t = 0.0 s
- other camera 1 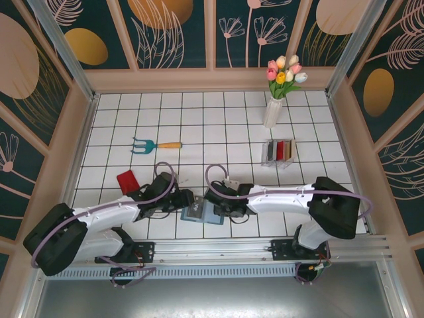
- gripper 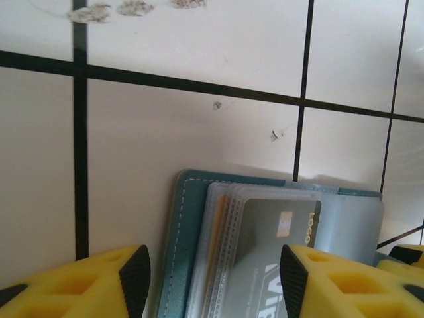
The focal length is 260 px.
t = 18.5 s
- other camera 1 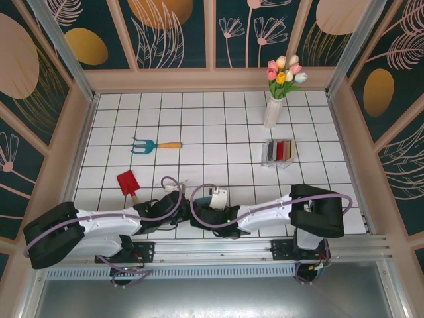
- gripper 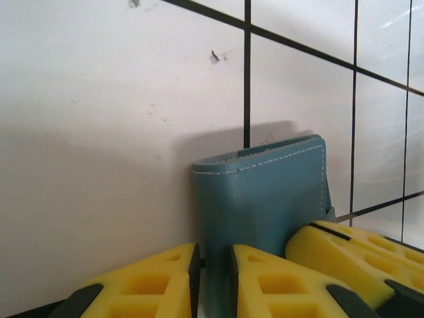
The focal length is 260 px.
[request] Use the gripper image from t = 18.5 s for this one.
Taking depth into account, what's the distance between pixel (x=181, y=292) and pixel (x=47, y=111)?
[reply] Around 0.060 metres.
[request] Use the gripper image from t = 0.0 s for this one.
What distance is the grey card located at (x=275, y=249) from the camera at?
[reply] Around 0.107 metres.
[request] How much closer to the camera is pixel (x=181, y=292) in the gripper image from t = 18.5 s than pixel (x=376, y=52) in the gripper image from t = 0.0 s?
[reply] 0.102 metres.
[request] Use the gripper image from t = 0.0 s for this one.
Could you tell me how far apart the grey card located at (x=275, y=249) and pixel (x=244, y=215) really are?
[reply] Around 0.026 metres.
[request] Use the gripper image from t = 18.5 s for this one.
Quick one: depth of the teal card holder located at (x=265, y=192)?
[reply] Around 0.103 metres.
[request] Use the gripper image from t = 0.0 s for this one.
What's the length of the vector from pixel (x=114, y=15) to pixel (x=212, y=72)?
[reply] Around 0.038 metres.
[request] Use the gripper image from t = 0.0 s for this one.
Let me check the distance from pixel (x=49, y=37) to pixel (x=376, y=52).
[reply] Around 0.178 metres.
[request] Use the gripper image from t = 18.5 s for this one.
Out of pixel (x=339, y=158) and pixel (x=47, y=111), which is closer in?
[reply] Pixel (x=47, y=111).
